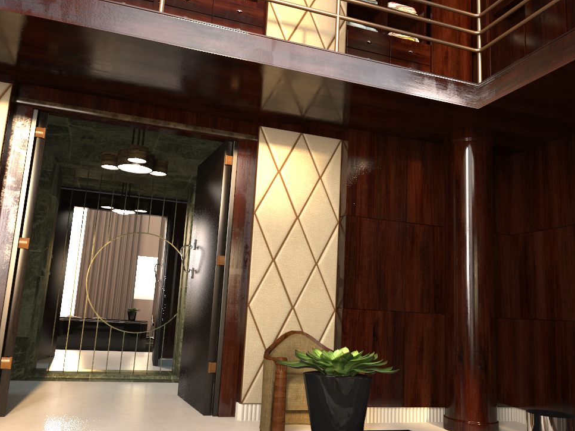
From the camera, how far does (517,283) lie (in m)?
3.82

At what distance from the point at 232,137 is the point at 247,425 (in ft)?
5.96

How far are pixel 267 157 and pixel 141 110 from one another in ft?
2.85

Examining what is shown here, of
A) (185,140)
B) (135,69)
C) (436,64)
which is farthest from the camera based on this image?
(185,140)

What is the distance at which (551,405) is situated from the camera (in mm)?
3419

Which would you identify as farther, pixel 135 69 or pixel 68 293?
pixel 68 293

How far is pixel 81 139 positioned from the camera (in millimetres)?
4528

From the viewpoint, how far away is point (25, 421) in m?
2.85

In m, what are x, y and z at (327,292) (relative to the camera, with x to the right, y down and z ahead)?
(0.27, 0.51, 3.49)

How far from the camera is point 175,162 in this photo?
4.89 m

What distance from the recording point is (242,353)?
10.8ft

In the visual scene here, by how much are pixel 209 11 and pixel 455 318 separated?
8.52 feet

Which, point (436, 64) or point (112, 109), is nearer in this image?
point (112, 109)

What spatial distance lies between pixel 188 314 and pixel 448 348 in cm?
187

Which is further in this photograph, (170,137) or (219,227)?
(170,137)

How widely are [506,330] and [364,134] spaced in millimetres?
1731

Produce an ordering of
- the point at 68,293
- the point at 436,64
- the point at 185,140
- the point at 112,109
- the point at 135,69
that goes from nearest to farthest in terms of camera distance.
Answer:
1. the point at 135,69
2. the point at 112,109
3. the point at 436,64
4. the point at 185,140
5. the point at 68,293

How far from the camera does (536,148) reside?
3.79 metres

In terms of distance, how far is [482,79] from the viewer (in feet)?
13.6

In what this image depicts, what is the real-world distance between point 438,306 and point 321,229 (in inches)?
38.2

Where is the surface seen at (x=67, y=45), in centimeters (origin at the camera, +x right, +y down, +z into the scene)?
(-112, -86, 266)

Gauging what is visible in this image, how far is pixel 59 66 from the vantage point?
2912 mm

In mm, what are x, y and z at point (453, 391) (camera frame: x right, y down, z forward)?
(1028, 1087, 3274)
